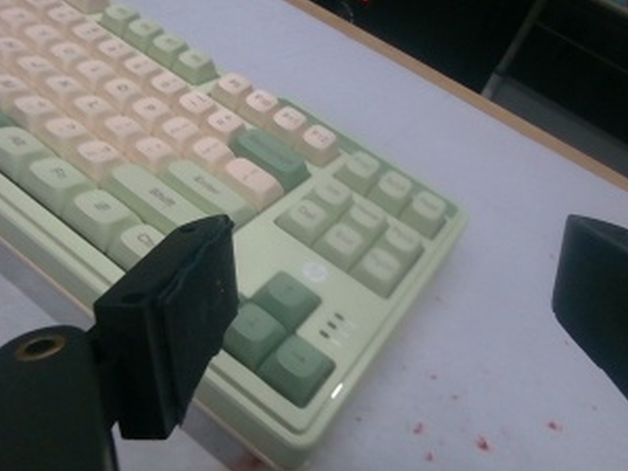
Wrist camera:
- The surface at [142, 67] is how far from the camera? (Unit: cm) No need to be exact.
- 24 cm
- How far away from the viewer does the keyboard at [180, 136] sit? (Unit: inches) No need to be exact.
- 8 in
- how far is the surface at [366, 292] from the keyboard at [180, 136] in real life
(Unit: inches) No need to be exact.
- 4 in
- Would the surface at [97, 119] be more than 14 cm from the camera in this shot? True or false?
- True
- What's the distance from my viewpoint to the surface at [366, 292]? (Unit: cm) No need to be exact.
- 18 cm
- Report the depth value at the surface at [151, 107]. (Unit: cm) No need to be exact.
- 22 cm
